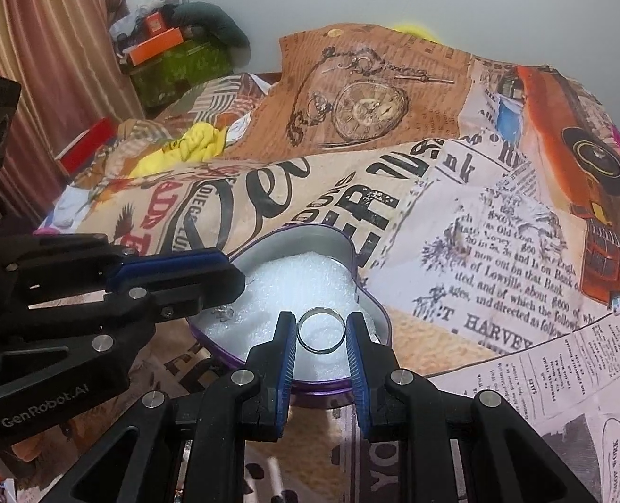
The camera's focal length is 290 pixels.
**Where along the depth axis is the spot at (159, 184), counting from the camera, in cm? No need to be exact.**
roughly 29 cm

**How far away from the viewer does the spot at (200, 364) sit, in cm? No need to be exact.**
roughly 15 cm

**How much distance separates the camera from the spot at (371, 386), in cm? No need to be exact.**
roughly 8 cm

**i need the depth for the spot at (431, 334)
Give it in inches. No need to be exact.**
roughly 6 in

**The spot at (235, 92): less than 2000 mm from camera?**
yes

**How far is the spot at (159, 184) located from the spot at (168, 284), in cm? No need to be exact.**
roughly 23 cm

